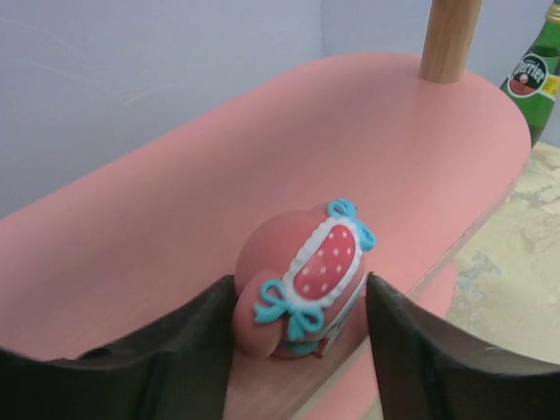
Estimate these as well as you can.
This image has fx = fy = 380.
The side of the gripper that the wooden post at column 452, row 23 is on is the right.
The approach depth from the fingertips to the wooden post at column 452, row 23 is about 17 centimeters.
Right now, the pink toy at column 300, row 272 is 4 centimeters from the gripper tips.
